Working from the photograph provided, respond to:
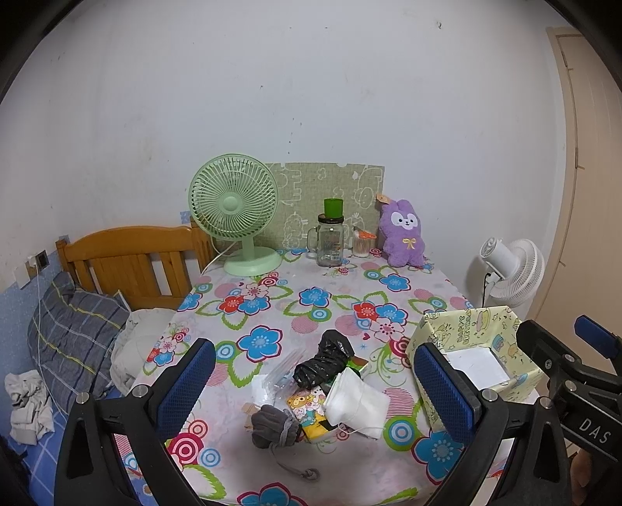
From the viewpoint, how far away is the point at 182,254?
0.772 m

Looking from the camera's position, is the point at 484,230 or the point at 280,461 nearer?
the point at 280,461

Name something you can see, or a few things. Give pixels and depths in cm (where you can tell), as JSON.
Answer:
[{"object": "cartoon-printed packet", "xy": [307, 409], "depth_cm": 27.0}, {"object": "table", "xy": [334, 288], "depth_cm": 57.8}, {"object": "grey cord", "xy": [310, 475]}, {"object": "plaid pillow", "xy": [74, 335]}]

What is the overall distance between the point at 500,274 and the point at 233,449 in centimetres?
95.2

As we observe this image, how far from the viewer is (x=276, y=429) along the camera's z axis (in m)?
0.234

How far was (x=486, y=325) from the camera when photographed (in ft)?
1.094

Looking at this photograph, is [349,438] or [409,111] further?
[409,111]

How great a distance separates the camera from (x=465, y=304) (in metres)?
0.503

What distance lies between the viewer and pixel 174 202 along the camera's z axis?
0.696 metres

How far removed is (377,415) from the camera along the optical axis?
10.04 inches

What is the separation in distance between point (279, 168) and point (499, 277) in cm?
87.7

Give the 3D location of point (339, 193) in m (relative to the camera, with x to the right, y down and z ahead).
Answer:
(0.082, -0.249, 0.727)

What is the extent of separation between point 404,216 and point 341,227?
21.5 centimetres

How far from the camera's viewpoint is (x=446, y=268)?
864mm

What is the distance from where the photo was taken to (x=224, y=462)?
21.0 centimetres

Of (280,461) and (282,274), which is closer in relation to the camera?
(280,461)

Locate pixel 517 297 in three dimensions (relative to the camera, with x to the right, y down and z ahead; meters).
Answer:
(0.716, 0.090, 0.612)

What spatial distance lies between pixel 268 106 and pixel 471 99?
72.5 centimetres
